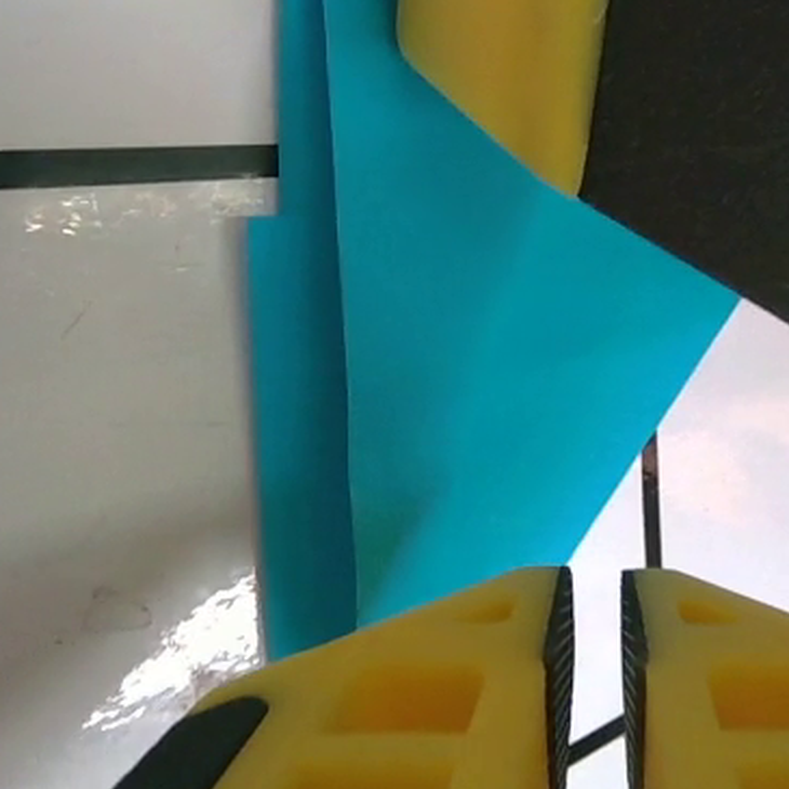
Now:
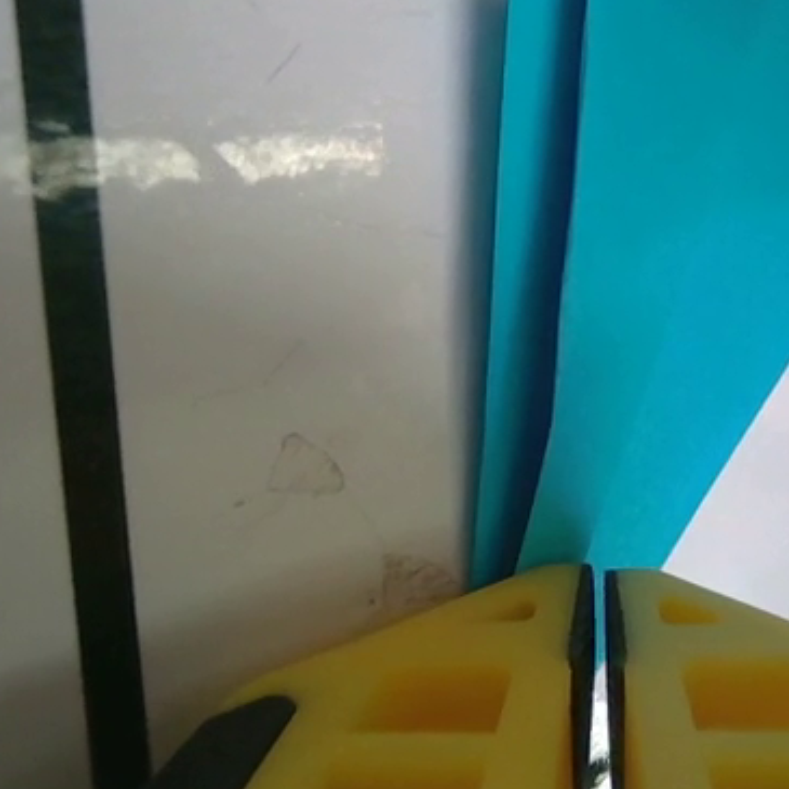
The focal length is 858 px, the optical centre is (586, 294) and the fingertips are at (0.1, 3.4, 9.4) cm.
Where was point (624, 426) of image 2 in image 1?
[423, 552]
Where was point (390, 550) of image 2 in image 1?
[197, 662]
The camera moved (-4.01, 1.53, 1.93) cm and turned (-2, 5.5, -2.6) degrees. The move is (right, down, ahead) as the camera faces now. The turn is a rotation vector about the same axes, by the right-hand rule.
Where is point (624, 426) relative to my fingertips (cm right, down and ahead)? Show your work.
Same point in image 1: (423, 552)
Lens distortion: small
Without the rotation = (423, 552) rotated by (2, -5.5, 2.6) degrees = (327, 516)
Shift in x = 327 − 624 = -297 px
Pixels from centre = 327 − 586 = -259 px
Depth = (focal length × move right − pixels from centre × move ahead) ÷ shift = (858 × (-4.01) − (-259) × 1.93) ÷ (-297) = (-3440.58 − (-499.87)) ÷ (-297) = -2940.71 ÷ (-297) = 9.9 cm
Right of the camera = (x − centre x) × depth ÷ focal length = (624 − 586) × 9.9 ÷ 858 = 0.4 cm
Down from the camera = (y − centre y) × depth ÷ focal length = (426 − 294) × 9.9 ÷ 858 = 1.5 cm
Offset = (right, down, depth) − fingertips = (0.4, 1.5, 9.9) − (0.1, 3.4, 9.4) = (0.3, -1.9, 0.5) cm
Between the fingers? maybe
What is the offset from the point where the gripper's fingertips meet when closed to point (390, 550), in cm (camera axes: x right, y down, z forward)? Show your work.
Same point in image 1: (197, 662)
Lens distortion: small
Without the rotation = (197, 662) rotated by (2, -5.5, 2.6) degrees = (83, 624)
Shift in x = 83 − 390 = -307 px
Pixels from centre = 83 − 586 = -503 px
Depth = (focal length × move right − pixels from centre × move ahead) ÷ shift = (858 × (-4.01) − (-503) × 1.93) ÷ (-307) = (-3440.58 − (-970.79)) ÷ (-307) = -2469.79 ÷ (-307) = 8.0 cm
Right of the camera = (x − centre x) × depth ÷ focal length = (390 − 586) × 8.0 ÷ 858 = -1.8 cm
Down from the camera = (y − centre y) × depth ÷ focal length = (550 − 294) × 8.0 ÷ 858 = 2.4 cm
Offset = (right, down, depth) − fingertips = (-1.8, 2.4, 8.0) − (0.1, 3.4, 9.4) = (-1.9, -1.0, -1.4) cm
Between the fingers? maybe
